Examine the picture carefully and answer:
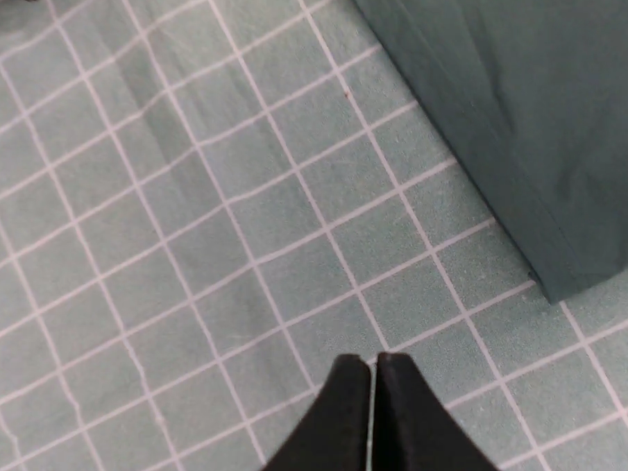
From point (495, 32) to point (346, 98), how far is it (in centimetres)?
9.0

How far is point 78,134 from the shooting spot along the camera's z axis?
409 millimetres

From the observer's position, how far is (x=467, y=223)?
0.340m

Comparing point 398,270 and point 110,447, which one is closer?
point 398,270

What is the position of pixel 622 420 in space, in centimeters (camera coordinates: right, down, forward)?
(15.8, 9.5, 31.2)

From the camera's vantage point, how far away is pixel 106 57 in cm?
40.8

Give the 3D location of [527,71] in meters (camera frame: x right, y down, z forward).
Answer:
(0.117, -0.090, 0.338)

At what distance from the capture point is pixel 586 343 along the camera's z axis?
319 mm

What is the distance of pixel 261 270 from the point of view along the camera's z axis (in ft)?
1.203

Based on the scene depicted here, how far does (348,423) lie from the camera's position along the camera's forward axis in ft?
0.287

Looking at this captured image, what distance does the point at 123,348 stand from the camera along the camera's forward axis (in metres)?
0.389

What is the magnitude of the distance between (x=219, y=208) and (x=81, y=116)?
11.3 cm

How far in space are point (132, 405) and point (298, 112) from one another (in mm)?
201

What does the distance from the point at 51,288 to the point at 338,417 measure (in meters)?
0.358

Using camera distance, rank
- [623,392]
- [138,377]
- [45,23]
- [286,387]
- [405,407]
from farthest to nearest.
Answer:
[45,23] > [138,377] > [286,387] > [623,392] > [405,407]

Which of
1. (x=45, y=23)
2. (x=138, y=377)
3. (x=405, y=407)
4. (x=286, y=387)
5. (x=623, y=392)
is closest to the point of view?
(x=405, y=407)

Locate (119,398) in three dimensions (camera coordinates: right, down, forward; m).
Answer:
(-0.117, 0.098, 0.387)

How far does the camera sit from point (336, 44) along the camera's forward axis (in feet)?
1.207

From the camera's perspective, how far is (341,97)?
364mm

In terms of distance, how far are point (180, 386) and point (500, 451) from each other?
7.33 inches

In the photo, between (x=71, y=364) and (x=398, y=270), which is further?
(x=71, y=364)

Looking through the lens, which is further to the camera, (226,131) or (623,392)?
(226,131)

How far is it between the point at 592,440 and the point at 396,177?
174 mm
